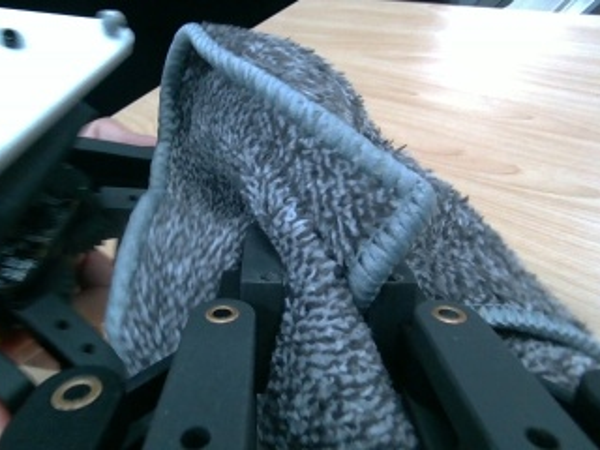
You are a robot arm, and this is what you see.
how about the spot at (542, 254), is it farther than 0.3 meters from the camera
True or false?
false
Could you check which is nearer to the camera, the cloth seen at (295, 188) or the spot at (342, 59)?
cloth seen at (295, 188)
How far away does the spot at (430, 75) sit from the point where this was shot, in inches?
15.7
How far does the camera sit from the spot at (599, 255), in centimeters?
23.4
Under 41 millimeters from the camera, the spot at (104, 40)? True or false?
false
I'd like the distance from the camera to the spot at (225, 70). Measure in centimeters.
11.0
